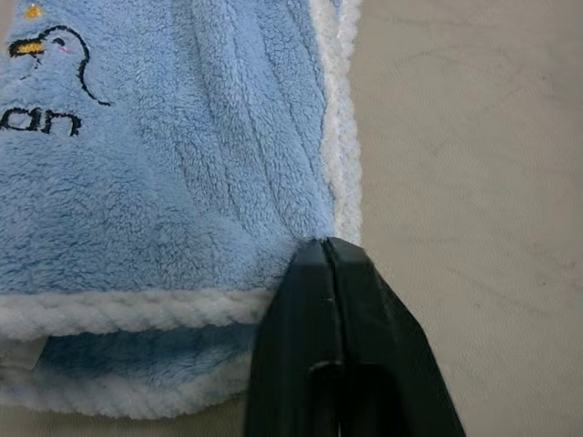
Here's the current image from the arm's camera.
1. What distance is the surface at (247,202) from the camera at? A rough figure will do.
10 cm.
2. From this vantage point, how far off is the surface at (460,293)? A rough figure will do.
11 cm.
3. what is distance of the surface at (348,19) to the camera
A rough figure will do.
13 cm.
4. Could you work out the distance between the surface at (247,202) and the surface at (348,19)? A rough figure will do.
8 cm.
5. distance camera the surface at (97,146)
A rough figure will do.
9 cm.
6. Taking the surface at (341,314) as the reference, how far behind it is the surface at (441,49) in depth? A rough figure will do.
7 cm.
